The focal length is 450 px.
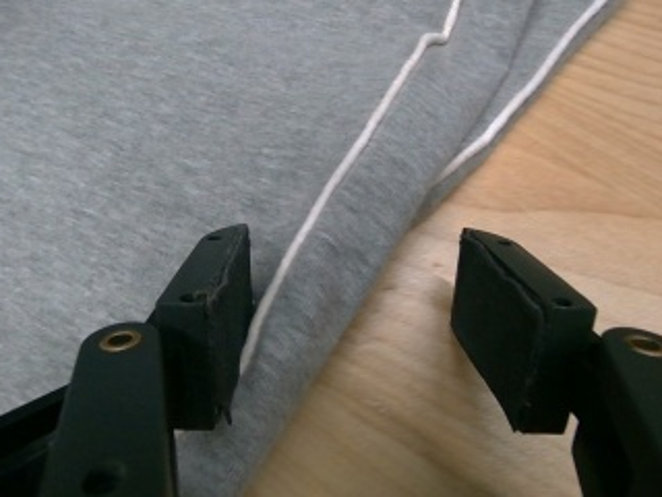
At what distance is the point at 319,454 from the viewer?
98 millimetres

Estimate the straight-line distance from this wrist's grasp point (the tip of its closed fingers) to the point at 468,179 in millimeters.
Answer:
43

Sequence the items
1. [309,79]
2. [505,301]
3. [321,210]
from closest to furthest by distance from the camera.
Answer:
[505,301] → [321,210] → [309,79]

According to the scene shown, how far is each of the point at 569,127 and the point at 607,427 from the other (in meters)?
0.097

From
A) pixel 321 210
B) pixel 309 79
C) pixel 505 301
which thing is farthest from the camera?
pixel 309 79

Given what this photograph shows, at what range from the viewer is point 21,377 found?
8.9cm

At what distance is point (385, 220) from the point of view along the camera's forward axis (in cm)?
10.1

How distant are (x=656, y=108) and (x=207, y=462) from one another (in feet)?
0.498

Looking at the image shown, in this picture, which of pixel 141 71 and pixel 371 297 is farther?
pixel 141 71

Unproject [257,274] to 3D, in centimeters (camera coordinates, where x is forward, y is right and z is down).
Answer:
(9.7, -1.6, 0.6)

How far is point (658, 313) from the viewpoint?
108mm

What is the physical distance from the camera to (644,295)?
11.0cm

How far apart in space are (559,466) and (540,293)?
5.0 cm

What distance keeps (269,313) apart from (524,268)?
4.8 centimetres

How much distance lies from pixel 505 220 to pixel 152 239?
0.293 feet

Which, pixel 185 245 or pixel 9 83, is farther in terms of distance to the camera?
pixel 9 83

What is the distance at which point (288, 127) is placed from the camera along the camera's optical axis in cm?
11.4

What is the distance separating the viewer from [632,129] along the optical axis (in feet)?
0.429

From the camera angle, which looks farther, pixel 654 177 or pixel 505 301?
pixel 654 177

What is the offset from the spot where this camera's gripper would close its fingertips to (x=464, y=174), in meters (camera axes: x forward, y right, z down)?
(0.013, 0.031, -0.027)

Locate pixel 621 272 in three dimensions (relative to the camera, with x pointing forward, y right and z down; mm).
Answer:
(113, 72, 6)

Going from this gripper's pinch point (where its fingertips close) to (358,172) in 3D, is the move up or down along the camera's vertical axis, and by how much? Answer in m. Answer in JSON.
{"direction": "up", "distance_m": 0.024}

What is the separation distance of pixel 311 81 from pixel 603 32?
0.328 feet

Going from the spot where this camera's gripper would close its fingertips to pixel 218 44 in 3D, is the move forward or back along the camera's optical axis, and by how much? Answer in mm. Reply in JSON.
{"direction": "forward", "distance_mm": 21}

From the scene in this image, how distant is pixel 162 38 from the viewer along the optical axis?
0.448 ft

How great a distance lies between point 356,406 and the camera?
10.2 cm

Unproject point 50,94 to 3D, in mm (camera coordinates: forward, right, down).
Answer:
(127, -81, -45)
